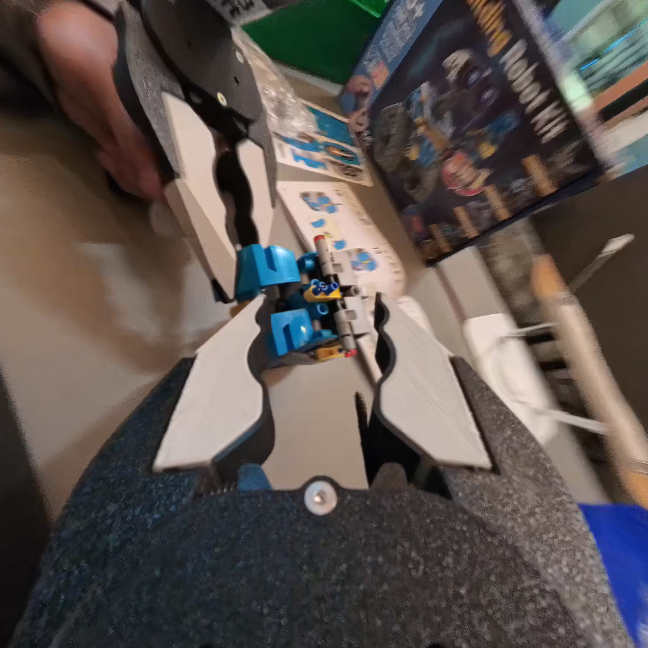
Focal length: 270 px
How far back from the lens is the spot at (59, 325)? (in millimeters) 177 millimeters
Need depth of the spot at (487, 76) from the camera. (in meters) 0.30 meters
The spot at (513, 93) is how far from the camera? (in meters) 0.29 meters
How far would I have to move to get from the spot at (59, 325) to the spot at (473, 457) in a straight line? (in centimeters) 24 centimeters
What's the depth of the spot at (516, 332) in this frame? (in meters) 0.47 meters
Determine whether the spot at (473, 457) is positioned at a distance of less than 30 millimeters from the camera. No
